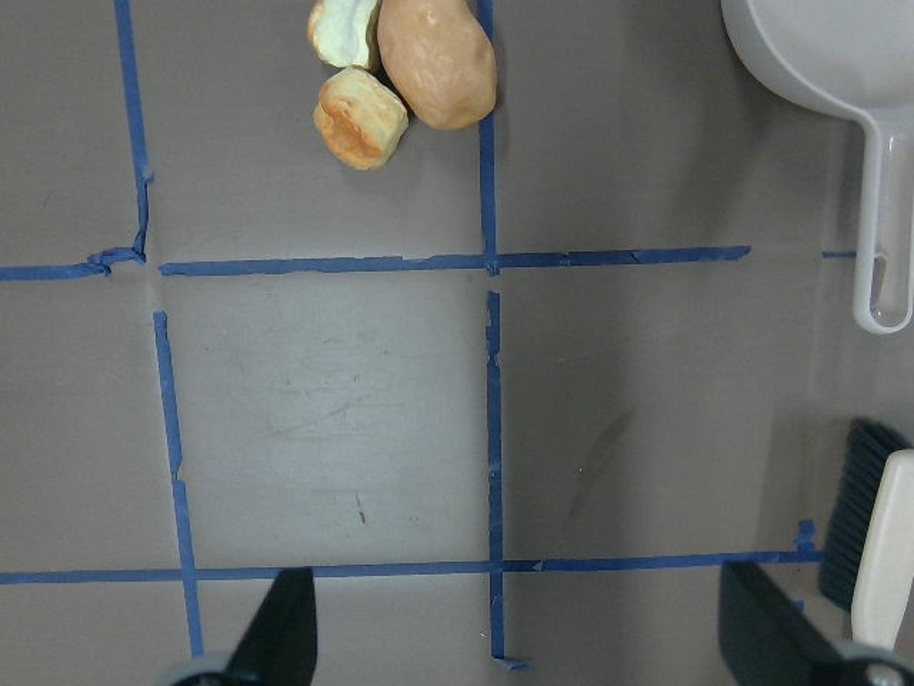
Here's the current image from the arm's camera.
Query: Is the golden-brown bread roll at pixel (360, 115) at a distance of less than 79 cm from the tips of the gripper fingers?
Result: yes
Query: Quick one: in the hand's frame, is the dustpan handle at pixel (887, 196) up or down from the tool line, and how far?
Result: 12.0 cm up
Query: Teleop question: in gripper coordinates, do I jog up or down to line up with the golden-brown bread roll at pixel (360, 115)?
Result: up
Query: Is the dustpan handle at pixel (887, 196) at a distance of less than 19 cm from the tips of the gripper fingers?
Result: no
